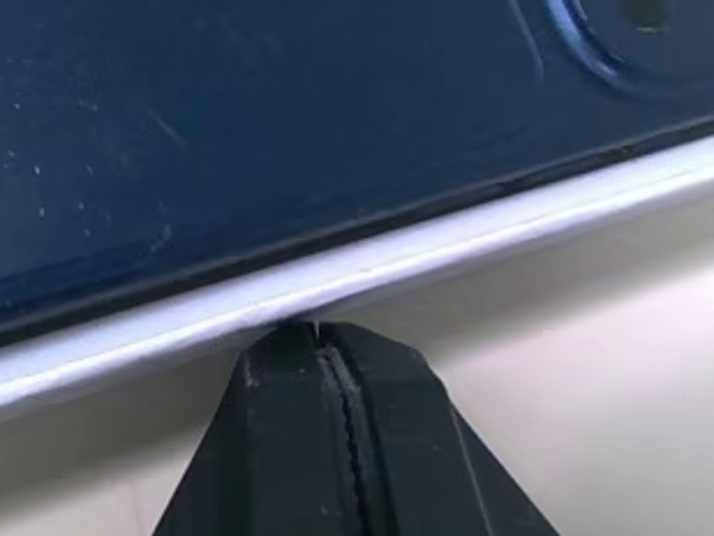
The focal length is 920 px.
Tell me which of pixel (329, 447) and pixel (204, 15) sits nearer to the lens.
pixel (329, 447)
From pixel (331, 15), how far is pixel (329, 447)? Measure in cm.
4.8
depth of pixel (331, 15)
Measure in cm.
9.8
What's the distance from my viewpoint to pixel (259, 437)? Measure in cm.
7.1
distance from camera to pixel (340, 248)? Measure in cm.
9.5
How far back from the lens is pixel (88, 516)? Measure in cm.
9.3
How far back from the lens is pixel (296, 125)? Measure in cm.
9.2
